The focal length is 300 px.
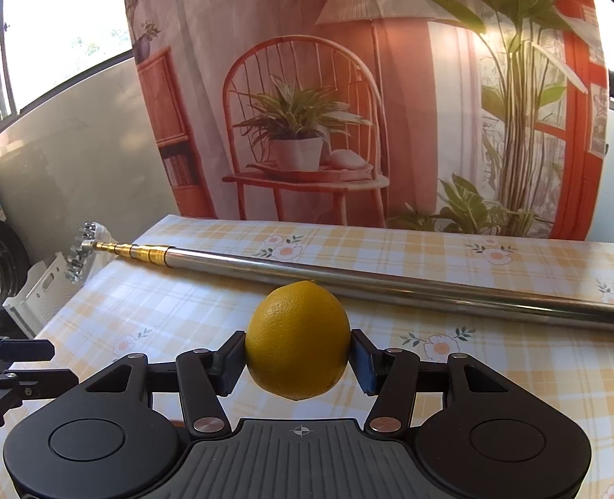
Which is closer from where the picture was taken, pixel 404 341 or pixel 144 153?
pixel 404 341

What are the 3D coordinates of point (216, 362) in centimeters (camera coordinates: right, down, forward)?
(-3.1, 3.9, 9.5)

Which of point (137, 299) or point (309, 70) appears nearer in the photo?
point (137, 299)

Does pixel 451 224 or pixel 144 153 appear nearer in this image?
pixel 451 224

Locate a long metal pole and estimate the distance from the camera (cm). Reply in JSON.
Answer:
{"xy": [392, 285], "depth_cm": 26.4}

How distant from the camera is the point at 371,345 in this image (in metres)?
0.11

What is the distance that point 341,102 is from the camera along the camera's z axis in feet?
1.92

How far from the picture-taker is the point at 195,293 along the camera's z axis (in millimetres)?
340

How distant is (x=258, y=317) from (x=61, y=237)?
1457 millimetres

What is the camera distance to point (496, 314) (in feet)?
0.74

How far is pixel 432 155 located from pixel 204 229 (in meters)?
0.47

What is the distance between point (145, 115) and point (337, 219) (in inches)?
34.41

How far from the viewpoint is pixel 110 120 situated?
0.94 meters

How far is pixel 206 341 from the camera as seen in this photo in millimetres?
272

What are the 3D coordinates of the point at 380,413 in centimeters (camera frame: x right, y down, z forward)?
(1.7, 3.8, 6.1)

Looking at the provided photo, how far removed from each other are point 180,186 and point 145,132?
34.9cm

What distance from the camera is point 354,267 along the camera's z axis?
1.108ft

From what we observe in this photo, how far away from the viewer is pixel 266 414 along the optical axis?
200 mm

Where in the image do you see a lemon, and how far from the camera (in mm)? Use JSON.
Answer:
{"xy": [298, 343], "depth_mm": 113}
